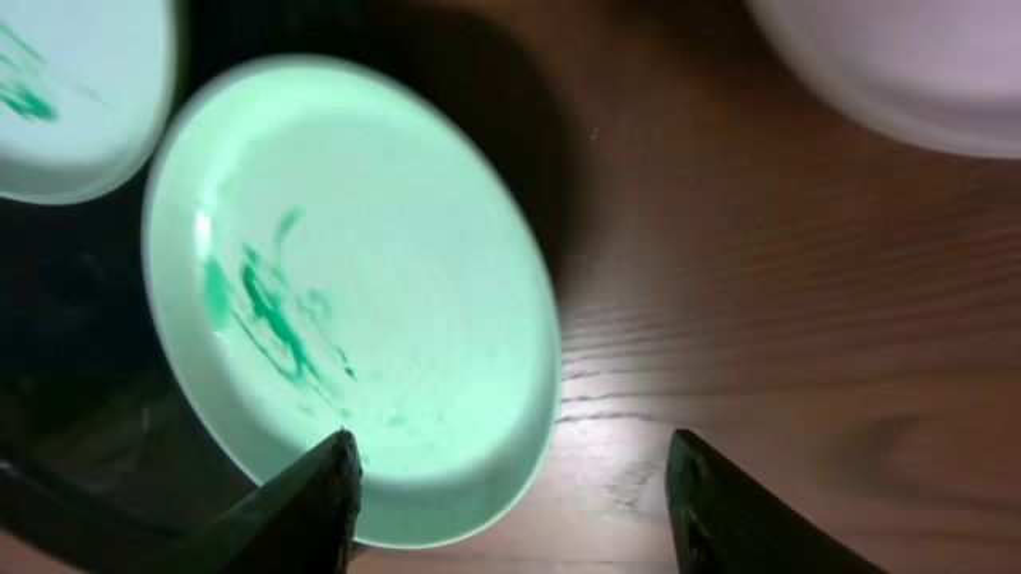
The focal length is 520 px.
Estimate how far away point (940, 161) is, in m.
0.17
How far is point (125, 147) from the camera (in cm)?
21.8
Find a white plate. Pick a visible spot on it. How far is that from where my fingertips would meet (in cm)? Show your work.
Where the fingertips would meet: at (504, 475), depth ≈ 9.5 cm
White plate: at (348, 281), depth ≈ 21.2 cm
Forward = object depth - fingertip depth = 21.2 - 9.5 = 11.7 cm
Right of the fingertips ≈ -6.4 cm
Down from the fingertips ≈ -3.6 cm
Straight-line distance = √(forward² + right² + down²) = √(11.7² + (-6.4)² + (-3.6)²) = 13.8 cm
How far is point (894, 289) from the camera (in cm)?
18.4
